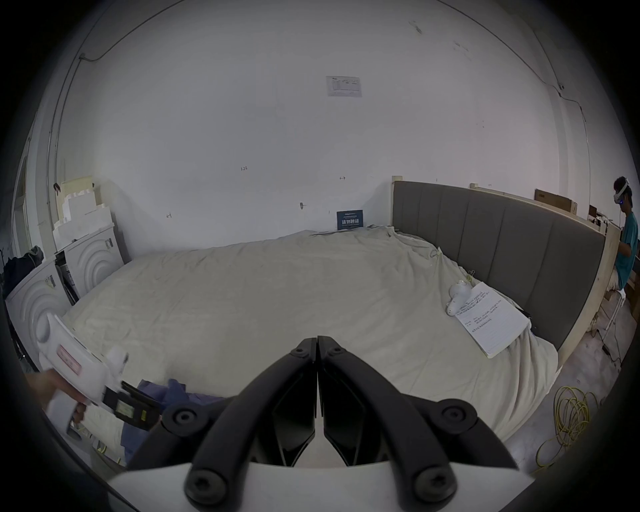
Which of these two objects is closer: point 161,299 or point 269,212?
point 161,299

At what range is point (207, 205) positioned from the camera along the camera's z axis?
3.598 feet

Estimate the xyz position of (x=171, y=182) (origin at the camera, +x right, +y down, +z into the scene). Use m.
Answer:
(-1.040, -0.520, 0.992)

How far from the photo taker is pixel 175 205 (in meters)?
1.059

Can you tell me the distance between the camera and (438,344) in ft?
1.145

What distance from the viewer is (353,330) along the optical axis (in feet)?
1.409

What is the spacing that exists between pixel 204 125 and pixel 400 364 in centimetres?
151.9

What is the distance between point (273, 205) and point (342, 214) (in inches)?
17.87

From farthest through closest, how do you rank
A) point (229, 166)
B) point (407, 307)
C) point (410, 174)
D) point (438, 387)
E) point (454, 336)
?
1. point (410, 174)
2. point (229, 166)
3. point (407, 307)
4. point (454, 336)
5. point (438, 387)

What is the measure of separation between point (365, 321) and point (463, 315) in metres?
0.279

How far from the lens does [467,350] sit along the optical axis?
311 millimetres

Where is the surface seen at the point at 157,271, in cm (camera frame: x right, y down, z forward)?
(-91.9, 8.3, 80.5)

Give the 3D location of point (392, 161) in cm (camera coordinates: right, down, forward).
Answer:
(49.1, -64.6, 112.3)

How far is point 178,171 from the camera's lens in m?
0.974

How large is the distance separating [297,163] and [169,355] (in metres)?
1.139

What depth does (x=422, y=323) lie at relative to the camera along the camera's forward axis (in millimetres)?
413

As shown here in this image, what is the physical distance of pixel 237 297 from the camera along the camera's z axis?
1.887 ft

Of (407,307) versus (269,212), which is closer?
(407,307)

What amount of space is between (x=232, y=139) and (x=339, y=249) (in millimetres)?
958

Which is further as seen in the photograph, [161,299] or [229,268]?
[229,268]

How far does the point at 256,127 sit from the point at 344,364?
1285 mm

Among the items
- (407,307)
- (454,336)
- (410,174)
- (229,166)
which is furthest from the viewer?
(410,174)

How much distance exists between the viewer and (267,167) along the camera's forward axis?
1.065m
